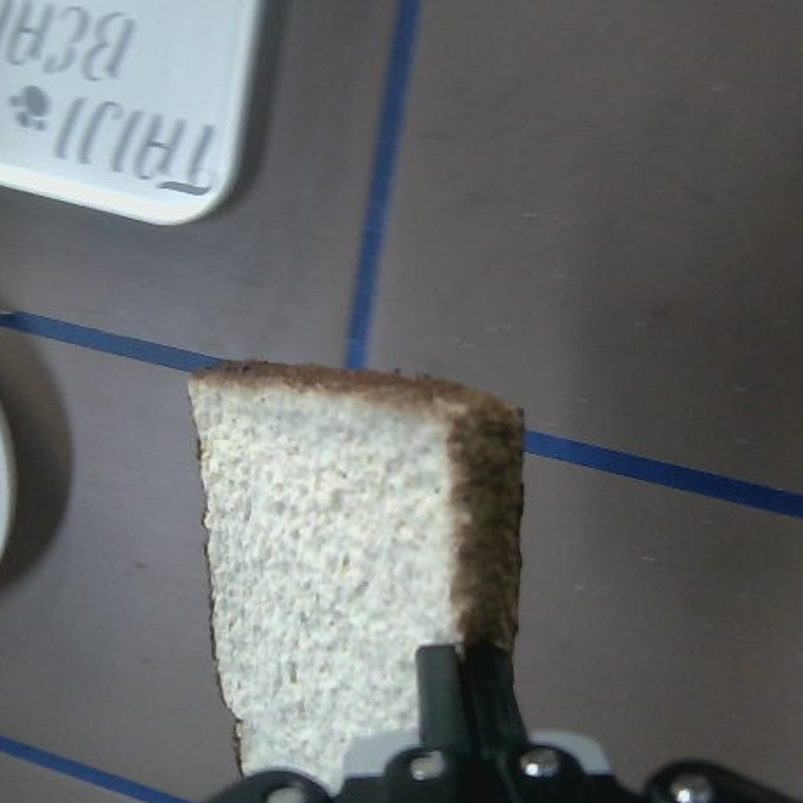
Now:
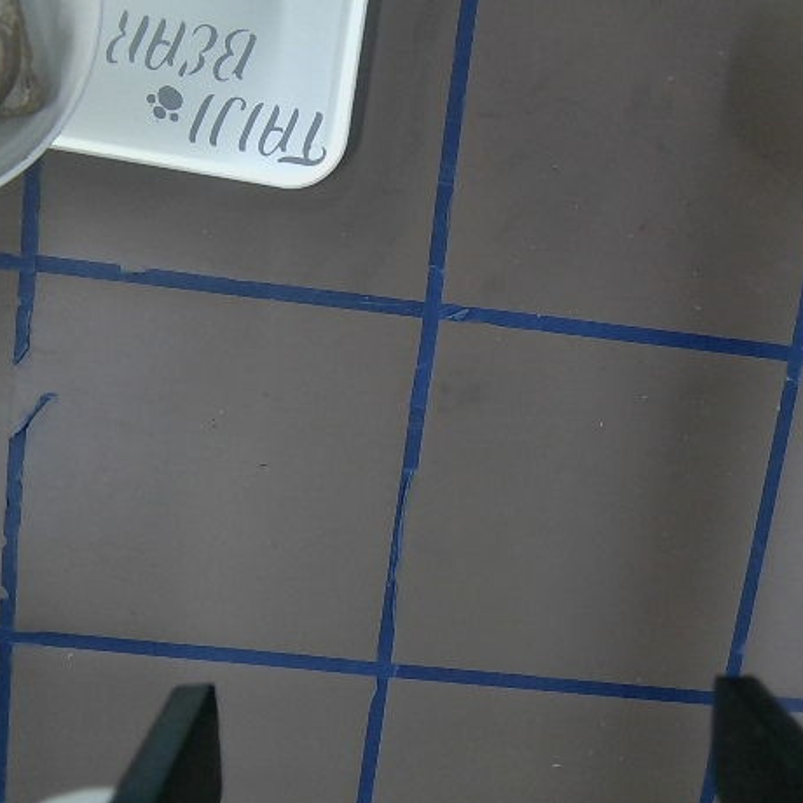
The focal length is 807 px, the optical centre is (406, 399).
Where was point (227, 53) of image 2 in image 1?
[101, 44]
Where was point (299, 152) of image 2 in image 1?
[184, 177]
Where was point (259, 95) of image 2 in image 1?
[137, 99]
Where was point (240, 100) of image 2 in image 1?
[114, 106]
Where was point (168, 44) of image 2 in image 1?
[32, 32]
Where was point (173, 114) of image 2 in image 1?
[39, 121]
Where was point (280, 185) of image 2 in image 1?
[155, 221]
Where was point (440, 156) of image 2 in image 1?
[367, 190]
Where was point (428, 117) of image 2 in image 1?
[353, 136]
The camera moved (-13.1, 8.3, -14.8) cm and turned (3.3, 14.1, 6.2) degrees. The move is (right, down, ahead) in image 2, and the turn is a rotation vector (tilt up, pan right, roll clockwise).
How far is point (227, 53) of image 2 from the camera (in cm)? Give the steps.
In image 1: (101, 44)
Lens distortion: small
With the camera's turn undone = (101, 44) rotated by (-3.3, -14.1, -6.2) degrees = (-184, 102)
Shift in x = -184 − 227 = -411 px
Pixels from centre = -184 − 406 = -590 px
Depth = (focal length × move right − pixels from centre × move ahead) / shift = (807 × (-13.1) − (-590) × (-14.8)) / (-411) = (-10571.7 − 8732) / (-411) = -19303.7 / (-411) = 47.0 cm
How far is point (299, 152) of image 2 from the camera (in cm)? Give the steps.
In image 1: (184, 177)
Lens distortion: small
With the camera's turn undone = (184, 177) rotated by (-3.3, -14.1, -6.2) degrees = (-68, 244)
Shift in x = -68 − 299 = -367 px
Pixels from centre = -68 − 406 = -474 px
Depth = (focal length × move right − pixels from centre × move ahead) / shift = (807 × (-13.1) − (-474) × (-14.8)) / (-367) = (-10571.7 − 7015.2) / (-367) = -17586.9 / (-367) = 47.9 cm
